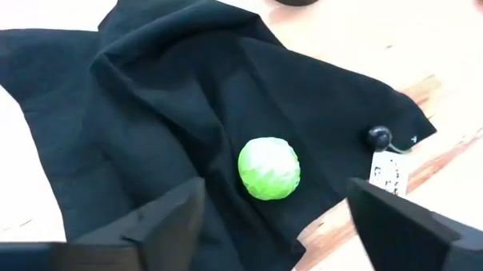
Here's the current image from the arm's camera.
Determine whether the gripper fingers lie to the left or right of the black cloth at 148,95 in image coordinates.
right
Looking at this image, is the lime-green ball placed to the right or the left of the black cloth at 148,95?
right
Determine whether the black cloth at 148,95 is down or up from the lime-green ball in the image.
up
